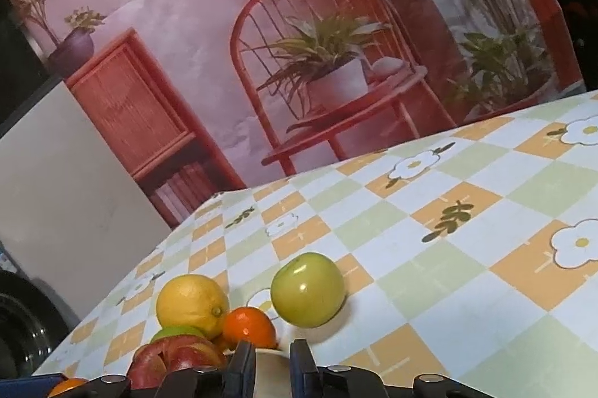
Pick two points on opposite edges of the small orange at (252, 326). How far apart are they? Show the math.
Physical size ≈ 3.5 cm
Edge pixels: (223, 323), (275, 329)
Size in the image = sqrt((275 - 223)^2 + (329 - 323)^2) = 52 px
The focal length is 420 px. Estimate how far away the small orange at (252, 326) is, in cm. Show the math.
Distance from the camera = focal length * physical size / size in the image = 420 * 3.5 / 52 = 28.3 cm
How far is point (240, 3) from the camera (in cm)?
83.2
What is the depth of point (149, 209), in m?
1.318
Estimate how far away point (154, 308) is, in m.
0.476
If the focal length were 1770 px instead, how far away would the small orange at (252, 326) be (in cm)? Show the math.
Distance from the camera = focal length * physical size / size in the image = 1770 * 3.5 / 52 = 119.1 cm
